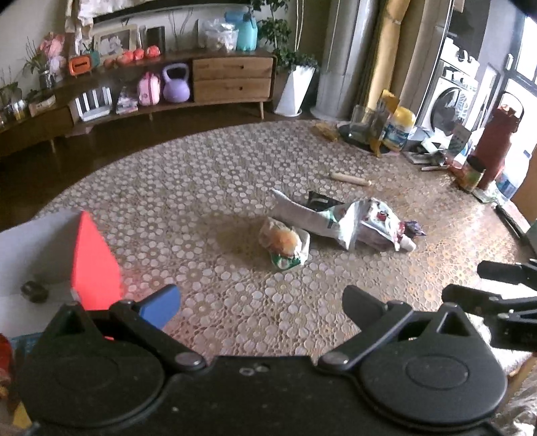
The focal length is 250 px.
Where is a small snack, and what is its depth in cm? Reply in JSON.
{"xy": [288, 246], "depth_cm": 29.5}
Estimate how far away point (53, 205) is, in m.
0.34
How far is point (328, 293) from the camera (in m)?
0.29
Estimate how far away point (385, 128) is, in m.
0.47
